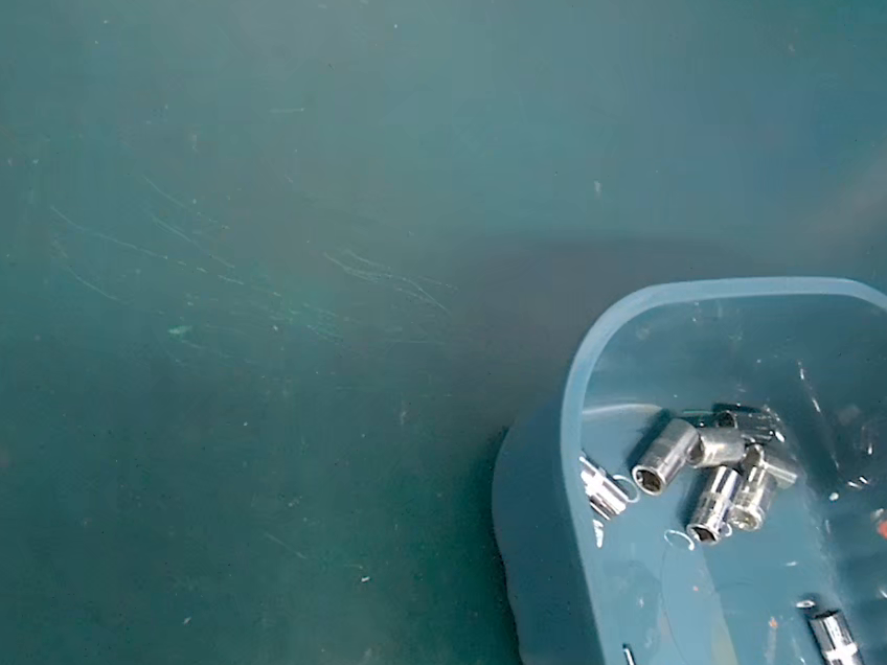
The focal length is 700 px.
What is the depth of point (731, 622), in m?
0.236
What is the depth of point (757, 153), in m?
0.314
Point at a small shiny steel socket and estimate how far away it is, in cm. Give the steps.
Location: (664, 457)
Endpoints: (641, 489), (691, 425)
Apparent size = √((691 - 641)² + (489 - 425)²) = 81 px
True size ≈ 2.7 cm
Distance = focal length · true size / apparent size = 700 · 2.7 / 81 = 23.3 cm
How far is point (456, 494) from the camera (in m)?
0.211
